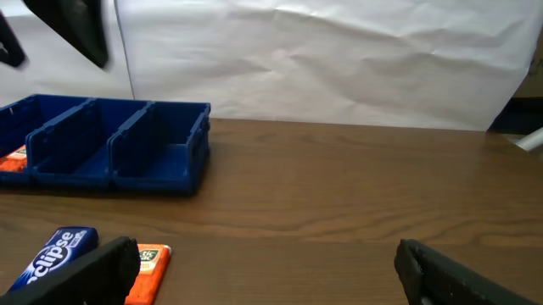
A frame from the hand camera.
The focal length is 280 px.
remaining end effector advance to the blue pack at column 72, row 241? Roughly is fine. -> 12 cm
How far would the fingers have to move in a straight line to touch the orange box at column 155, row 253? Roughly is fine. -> 22 cm
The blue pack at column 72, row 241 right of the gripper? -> no
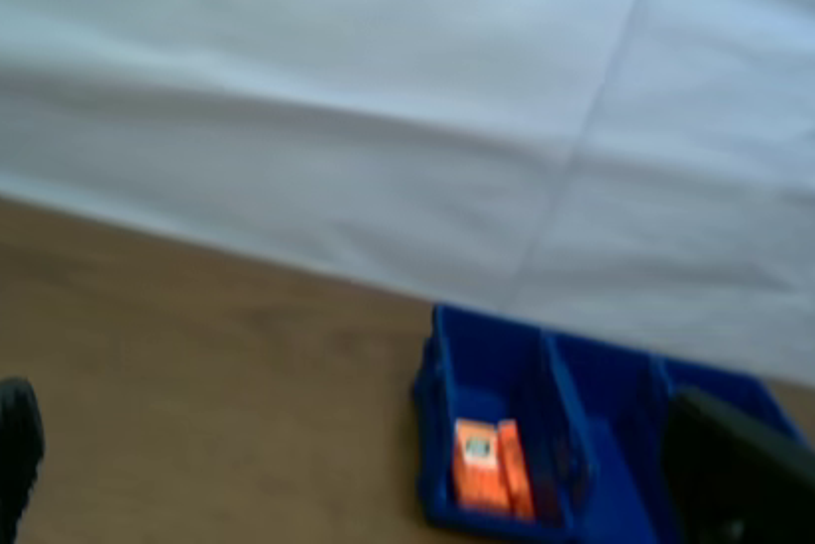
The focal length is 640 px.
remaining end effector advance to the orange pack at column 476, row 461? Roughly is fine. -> 26 cm
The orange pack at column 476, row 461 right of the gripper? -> yes
